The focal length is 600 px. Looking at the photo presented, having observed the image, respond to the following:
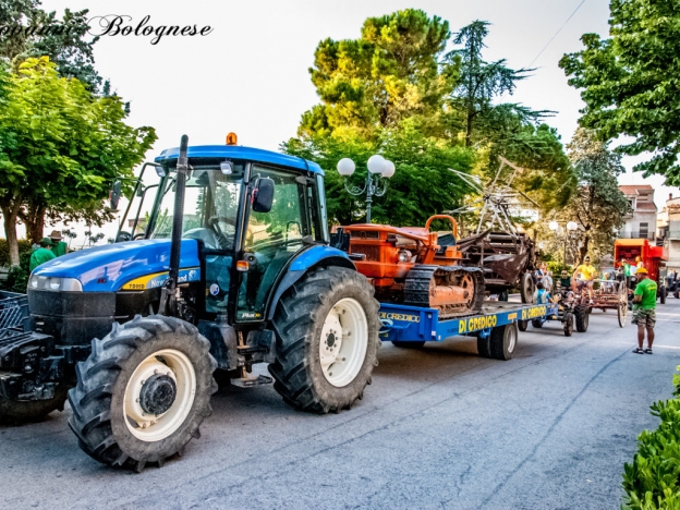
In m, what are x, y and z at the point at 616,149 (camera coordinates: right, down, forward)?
(4.96, -1.89, 10.73)

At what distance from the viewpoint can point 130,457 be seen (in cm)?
424

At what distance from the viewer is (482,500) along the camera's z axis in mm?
4176

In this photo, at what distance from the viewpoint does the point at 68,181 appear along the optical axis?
13.9 meters

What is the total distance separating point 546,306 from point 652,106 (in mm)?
4367

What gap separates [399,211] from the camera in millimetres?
18297

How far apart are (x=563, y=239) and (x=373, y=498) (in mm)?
40415

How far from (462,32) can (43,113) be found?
19.4 meters

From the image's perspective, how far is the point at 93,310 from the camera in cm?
472

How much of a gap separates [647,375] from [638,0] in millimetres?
5896

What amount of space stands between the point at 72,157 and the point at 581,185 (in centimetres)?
3341

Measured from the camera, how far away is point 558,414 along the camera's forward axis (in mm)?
6598

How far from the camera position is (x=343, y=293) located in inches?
245

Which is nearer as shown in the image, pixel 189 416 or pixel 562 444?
pixel 189 416

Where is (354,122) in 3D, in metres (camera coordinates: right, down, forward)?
(0.60, -5.37, 24.22)

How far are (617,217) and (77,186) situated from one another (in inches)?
1384

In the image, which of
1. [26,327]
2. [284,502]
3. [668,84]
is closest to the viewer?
[284,502]

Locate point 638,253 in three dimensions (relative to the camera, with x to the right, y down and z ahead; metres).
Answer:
(13.50, -0.08, 27.08)

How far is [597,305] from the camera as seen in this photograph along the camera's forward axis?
17.5 meters

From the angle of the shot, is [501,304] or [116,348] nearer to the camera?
[116,348]

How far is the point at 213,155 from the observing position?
225 inches

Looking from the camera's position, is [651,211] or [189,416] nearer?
[189,416]

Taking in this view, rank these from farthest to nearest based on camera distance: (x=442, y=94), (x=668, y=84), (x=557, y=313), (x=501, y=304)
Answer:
1. (x=442, y=94)
2. (x=557, y=313)
3. (x=501, y=304)
4. (x=668, y=84)
